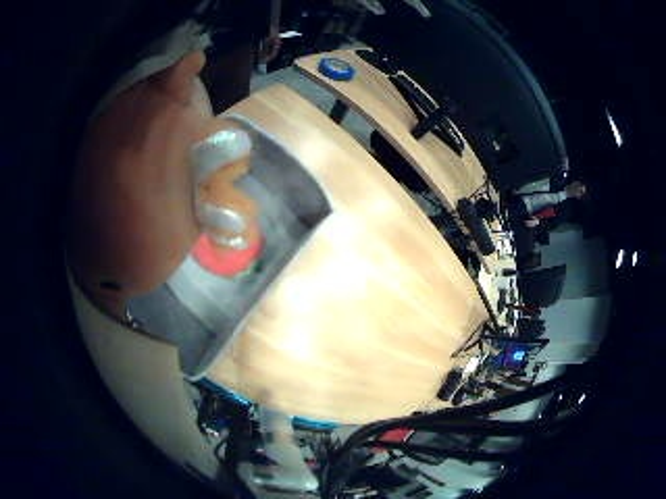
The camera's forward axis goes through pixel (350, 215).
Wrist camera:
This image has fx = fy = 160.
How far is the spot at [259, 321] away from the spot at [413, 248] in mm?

about 452 millimetres

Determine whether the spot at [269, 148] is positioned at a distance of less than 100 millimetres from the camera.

no

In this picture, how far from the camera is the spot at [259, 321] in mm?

about 271 millimetres

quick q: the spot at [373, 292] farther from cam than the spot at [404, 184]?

no

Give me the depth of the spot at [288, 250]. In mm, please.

about 301 millimetres

